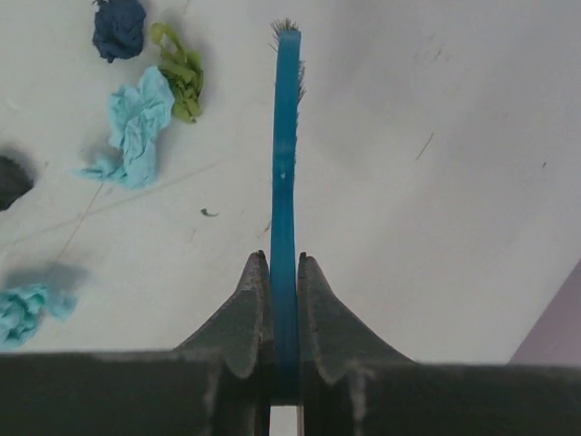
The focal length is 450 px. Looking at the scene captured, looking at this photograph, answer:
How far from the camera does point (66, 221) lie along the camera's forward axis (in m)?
0.281

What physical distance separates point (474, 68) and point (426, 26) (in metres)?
0.058

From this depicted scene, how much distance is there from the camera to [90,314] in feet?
0.994

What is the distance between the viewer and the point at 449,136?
1.209 ft

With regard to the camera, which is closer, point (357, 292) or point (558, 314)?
point (357, 292)

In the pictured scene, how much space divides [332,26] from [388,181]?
4.88 inches

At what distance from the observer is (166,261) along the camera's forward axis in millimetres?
311

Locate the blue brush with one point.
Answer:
[285, 138]

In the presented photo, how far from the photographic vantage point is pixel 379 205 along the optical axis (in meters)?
0.363

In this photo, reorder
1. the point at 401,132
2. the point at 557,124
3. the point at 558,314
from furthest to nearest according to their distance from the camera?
the point at 558,314 → the point at 557,124 → the point at 401,132

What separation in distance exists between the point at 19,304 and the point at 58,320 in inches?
1.17

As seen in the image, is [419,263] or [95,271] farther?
[419,263]

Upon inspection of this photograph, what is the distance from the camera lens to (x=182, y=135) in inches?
11.49

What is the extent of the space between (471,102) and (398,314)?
0.625 ft

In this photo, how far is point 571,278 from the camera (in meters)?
0.502

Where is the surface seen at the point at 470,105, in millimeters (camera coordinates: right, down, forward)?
(147, -92, 367)

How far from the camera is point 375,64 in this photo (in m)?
0.327

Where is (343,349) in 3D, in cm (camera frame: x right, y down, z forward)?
(0.9, 2.2, 7.5)
